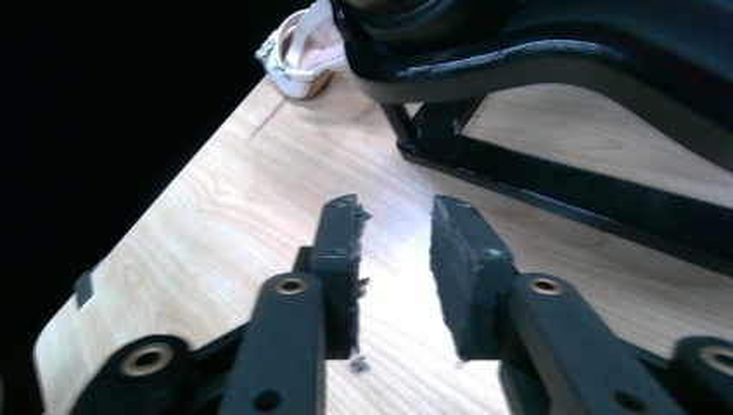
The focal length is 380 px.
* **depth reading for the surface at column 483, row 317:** 7.8 cm
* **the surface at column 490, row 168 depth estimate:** 25.0 cm
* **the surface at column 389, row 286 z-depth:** 24.9 cm
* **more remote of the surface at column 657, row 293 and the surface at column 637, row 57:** the surface at column 657, row 293
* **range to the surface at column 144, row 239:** 41.2 cm
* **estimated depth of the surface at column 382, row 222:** 27.9 cm
